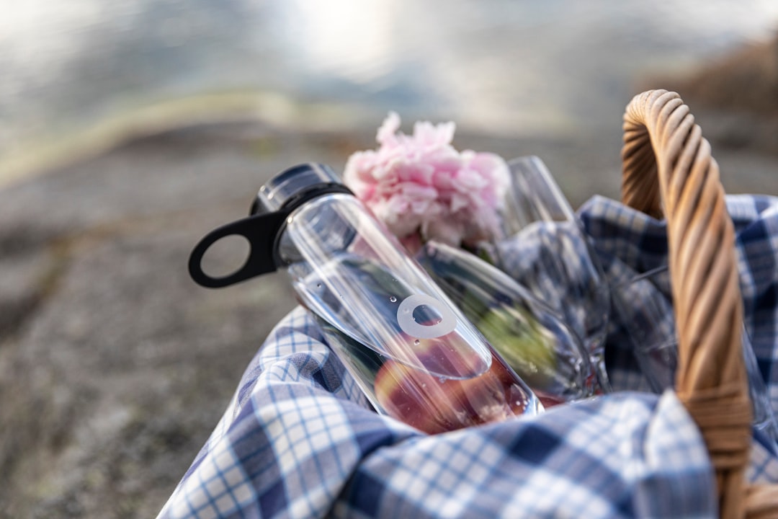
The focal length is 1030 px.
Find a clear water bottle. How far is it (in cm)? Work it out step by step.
Location: (372, 303)
Edge pixels: (258, 197), (503, 419)
Size in the image = √((503 − 258)² + (419 − 197)²) = 331 px
Real size ≈ 18.9 cm
Distance from the camera = focal length × real size ÷ size in the image = 1030 × 18.9 ÷ 331 = 58.8 cm
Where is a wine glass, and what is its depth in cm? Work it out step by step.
Location: (554, 256)
Edge pixels: (509, 160), (610, 389)
Size in the image = √((610 − 509)² + (389 − 160)²) = 250 px
Real size ≈ 16.6 cm
Distance from the camera = focal length × real size ÷ size in the image = 1030 × 16.6 ÷ 250 = 68.4 cm
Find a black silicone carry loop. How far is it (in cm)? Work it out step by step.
Location: (256, 238)
Edge pixels: (195, 281), (341, 184)
Size in the image = √((341 − 195)² + (281 − 184)²) = 175 px
Real size ≈ 10.7 cm
Distance from the camera = focal length × real size ÷ size in the image = 1030 × 10.7 ÷ 175 = 63.0 cm
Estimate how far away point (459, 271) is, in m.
0.65
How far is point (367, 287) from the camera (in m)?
0.59
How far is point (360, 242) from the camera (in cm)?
62.0
